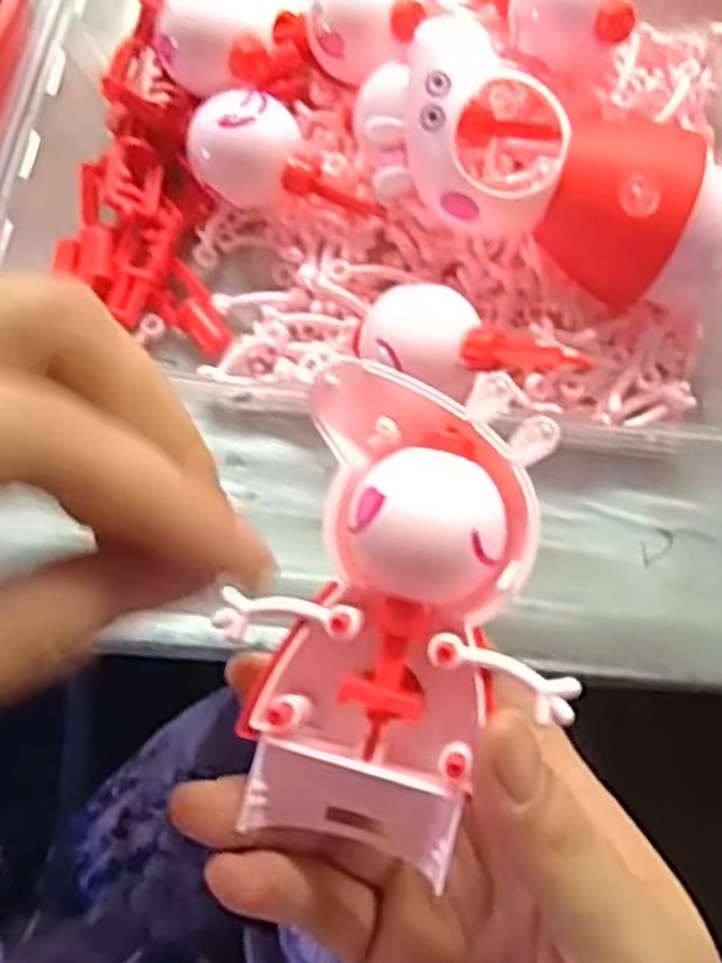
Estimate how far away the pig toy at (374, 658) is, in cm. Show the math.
Edge pixels: (438, 391), (438, 895)
Actual span ≈ 11.0 cm
Span in the image = 895 - 391 = 504 px
Focal length ≈ 930 px
Depth = focal length · actual span / span in the image = 930 · 11.0 / 504 = 20.3 cm
